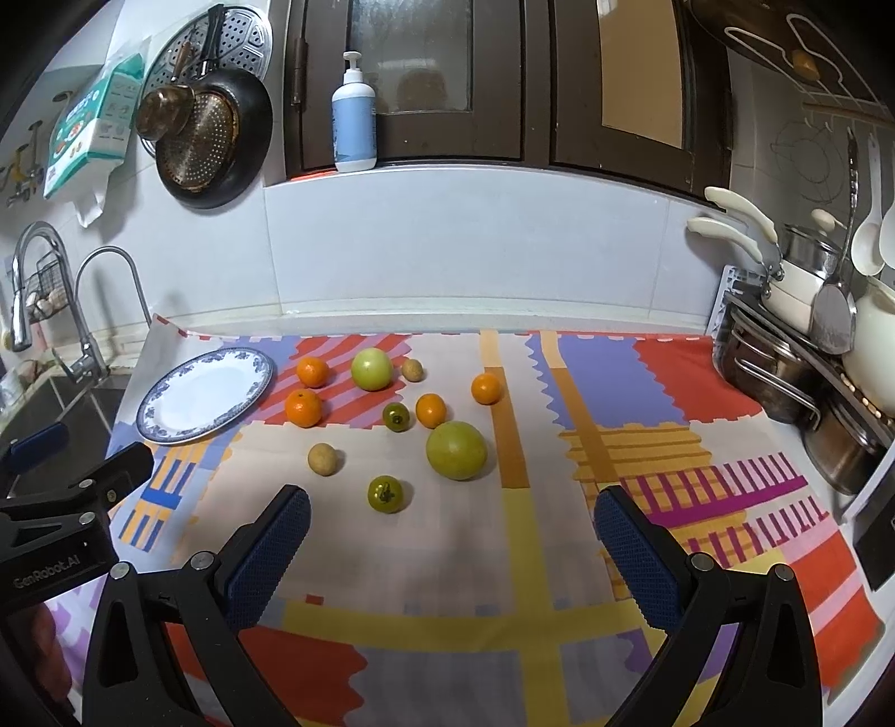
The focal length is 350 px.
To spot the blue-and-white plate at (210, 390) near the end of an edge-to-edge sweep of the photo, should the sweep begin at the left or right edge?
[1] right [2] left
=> 1
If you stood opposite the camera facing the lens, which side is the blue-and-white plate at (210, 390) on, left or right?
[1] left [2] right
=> 2
